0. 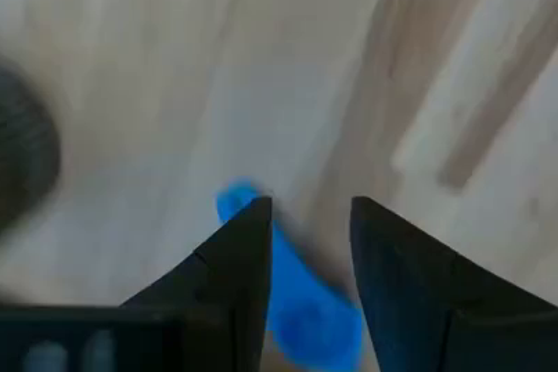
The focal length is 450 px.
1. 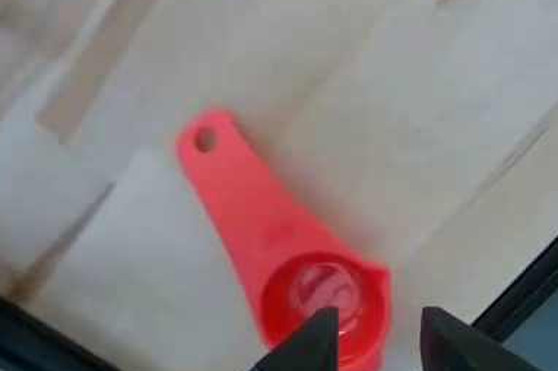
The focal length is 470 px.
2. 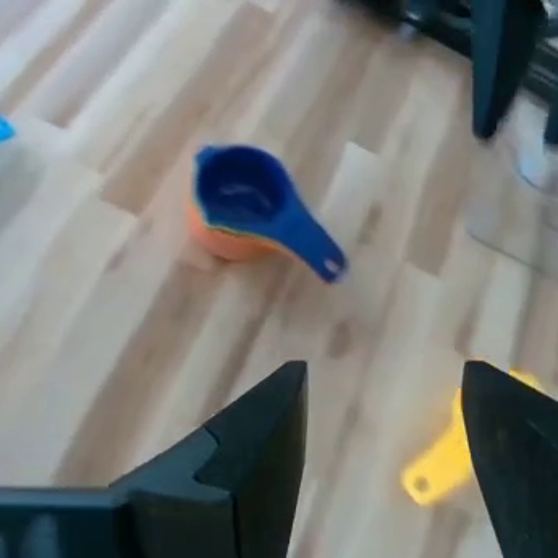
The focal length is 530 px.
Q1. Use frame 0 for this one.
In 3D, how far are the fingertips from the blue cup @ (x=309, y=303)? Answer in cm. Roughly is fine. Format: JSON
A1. {"answer_cm": 18}

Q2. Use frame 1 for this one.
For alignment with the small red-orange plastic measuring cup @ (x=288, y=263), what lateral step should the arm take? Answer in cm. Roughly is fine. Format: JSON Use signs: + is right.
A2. {"right_cm": -3}

